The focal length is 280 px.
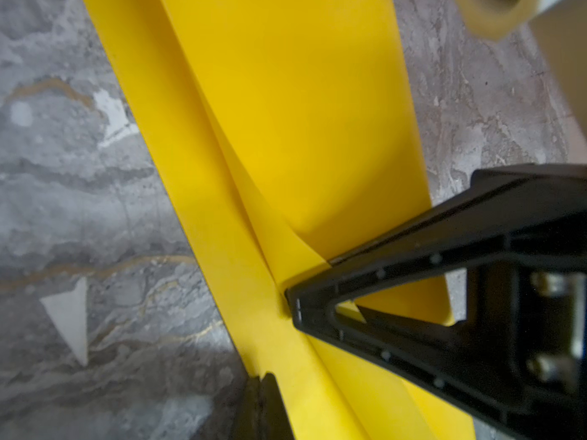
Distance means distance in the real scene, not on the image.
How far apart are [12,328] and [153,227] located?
0.037m

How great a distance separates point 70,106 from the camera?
0.063 m

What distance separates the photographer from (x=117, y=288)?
6.9 cm

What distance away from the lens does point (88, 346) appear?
0.065 meters

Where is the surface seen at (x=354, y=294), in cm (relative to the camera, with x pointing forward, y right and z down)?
(8.9, 1.8, 2.2)

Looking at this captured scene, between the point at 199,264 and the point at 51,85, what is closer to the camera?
the point at 51,85

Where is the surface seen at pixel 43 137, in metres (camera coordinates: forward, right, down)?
(0.060, -0.059, -0.018)

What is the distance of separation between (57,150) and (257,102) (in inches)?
2.31

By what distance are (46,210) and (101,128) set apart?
23mm

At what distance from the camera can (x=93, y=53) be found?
67mm

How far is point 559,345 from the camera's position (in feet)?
0.229

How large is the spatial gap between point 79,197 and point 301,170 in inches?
2.73

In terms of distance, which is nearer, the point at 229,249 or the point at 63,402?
the point at 63,402

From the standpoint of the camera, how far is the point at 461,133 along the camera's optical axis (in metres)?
0.203

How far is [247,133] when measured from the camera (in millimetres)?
92

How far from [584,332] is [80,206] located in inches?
4.62

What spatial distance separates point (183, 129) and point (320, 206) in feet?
0.179

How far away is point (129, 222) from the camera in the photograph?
0.071m

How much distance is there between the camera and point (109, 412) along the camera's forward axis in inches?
2.65

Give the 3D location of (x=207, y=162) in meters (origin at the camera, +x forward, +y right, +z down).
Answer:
(0.085, -0.027, -0.017)
